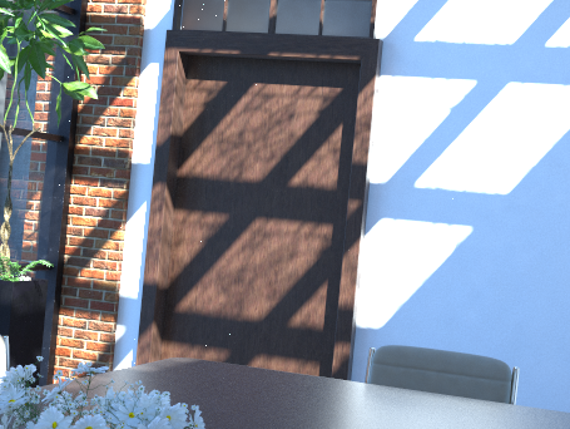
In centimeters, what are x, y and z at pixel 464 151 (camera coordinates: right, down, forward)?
(105, -37, 647)

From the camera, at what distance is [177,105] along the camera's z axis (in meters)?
7.07

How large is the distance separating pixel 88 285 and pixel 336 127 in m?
1.92

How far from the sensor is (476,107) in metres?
6.45

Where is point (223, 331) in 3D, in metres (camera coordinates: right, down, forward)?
(-0.39, 0.74, 7.02)

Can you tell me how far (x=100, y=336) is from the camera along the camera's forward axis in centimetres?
719

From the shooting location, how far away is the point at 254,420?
298 centimetres

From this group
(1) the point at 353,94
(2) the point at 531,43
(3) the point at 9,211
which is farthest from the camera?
(1) the point at 353,94

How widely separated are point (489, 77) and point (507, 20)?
341 millimetres

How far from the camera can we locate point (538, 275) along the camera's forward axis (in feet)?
20.7

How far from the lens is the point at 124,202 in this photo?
7168 millimetres

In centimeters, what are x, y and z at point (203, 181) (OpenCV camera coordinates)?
(-52, -21, 710)

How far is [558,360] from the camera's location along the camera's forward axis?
6.25 metres

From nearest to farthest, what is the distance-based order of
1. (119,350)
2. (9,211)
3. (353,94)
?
(9,211)
(353,94)
(119,350)

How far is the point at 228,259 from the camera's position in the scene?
702 cm

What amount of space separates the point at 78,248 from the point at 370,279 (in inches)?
77.3

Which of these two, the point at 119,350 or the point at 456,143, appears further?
the point at 119,350

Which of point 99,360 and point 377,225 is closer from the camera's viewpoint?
point 377,225

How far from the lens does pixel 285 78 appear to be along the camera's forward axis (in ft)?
22.7

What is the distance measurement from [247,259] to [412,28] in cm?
175

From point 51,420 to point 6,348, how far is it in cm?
203

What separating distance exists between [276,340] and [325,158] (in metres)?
1.17

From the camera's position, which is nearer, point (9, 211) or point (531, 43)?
point (9, 211)
